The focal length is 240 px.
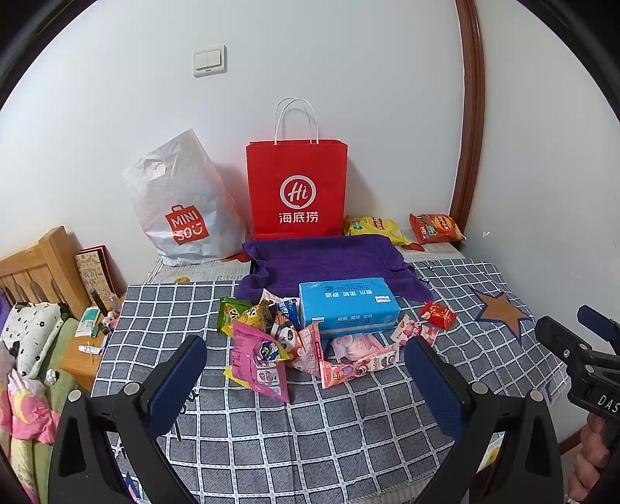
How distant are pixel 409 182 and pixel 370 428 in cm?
68.7

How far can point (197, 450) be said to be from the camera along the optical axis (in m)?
0.208

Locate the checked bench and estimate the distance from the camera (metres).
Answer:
(310, 427), 0.251 metres

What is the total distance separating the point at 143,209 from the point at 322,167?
431 mm

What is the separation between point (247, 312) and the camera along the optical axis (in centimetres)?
33.3

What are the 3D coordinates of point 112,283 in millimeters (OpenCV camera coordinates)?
(-708, 56, 663)

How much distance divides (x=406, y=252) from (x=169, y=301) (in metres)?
0.595

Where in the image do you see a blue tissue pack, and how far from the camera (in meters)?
[348,308], 0.354 meters

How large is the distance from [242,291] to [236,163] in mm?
359

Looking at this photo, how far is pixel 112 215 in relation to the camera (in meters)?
0.572

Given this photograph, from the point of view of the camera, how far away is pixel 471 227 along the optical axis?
68.9 centimetres

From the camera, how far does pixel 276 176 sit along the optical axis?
0.512 meters

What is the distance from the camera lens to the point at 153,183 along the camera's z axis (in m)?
0.408

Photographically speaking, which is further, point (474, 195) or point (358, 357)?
point (474, 195)

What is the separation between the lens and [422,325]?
360mm

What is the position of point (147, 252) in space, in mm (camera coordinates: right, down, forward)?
(-524, -54, 669)

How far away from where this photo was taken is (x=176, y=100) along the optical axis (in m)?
0.438

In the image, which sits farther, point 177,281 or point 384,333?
point 177,281

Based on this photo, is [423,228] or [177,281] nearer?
[177,281]
